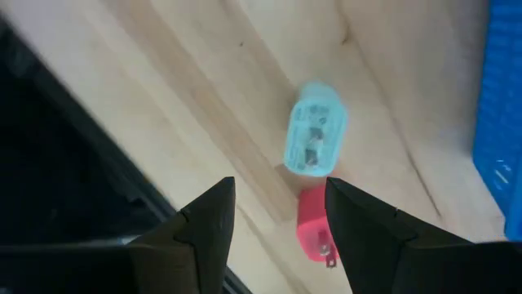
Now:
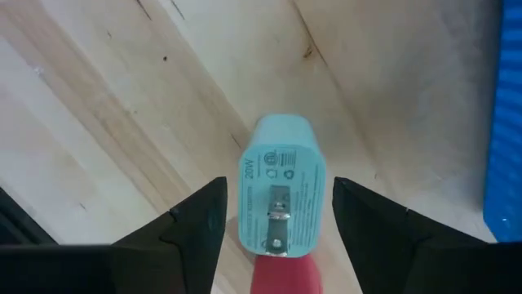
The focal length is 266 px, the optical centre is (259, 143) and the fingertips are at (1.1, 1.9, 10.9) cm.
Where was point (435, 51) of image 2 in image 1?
[440, 37]
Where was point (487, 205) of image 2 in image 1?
[476, 152]
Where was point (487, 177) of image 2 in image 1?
[476, 129]
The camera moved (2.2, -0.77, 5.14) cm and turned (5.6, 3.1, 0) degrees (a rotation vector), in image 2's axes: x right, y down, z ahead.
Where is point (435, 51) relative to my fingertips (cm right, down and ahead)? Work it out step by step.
Match in image 1: (440, 37)
Lens distortion: small
Corrected for the turn = (440, 37) rotated by (-5.6, -3.1, 0) degrees = (414, 69)
Shift in x = 414 - 435 = -21 px
Pixels from centre = 414 - 259 = 155 px
Depth = (focal length * move right - pixels from centre * move ahead) / shift = (266 * 2.2 - 155 * 5.14) / (-21) = (585.2 - 796.7) / (-21) = -211.5 / (-21) = 10.1 cm
Right of the camera ≈ 6.8 cm
Down from the camera ≈ -3.6 cm
Offset = (right, down, depth) - fingertips = (6.8, -3.6, 10.1) - (1.1, 1.9, 10.9) = (5.7, -5.5, -0.8) cm
Would the fingertips close on that exact spot? no
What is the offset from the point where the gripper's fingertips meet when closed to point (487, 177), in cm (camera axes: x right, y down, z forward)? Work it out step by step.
Match in image 1: (476, 129)
Lens distortion: small
Corrected for the turn = (476, 129) rotated by (-5.6, -3.1, 0) degrees = (453, 155)
Shift in x = 453 - 487 = -34 px
Pixels from centre = 453 - 259 = 194 px
Depth = (focal length * move right - pixels from centre * move ahead) / shift = (266 * 2.2 - 194 * 5.14) / (-34) = (585.2 - 997.16) / (-34) = -411.96 / (-34) = 12.1 cm
Right of the camera = (x - centre x) * depth / focal length = (487 - 259) * 12.1 / 266 = 10.4 cm
Down from the camera = (y - centre y) * depth / focal length = (177 - 143) * 12.1 / 266 = 1.5 cm
Offset = (right, down, depth) - fingertips = (10.4, 1.5, 12.1) - (1.1, 1.9, 10.9) = (9.3, -0.4, 1.2) cm
Would the fingertips close on that exact spot? no
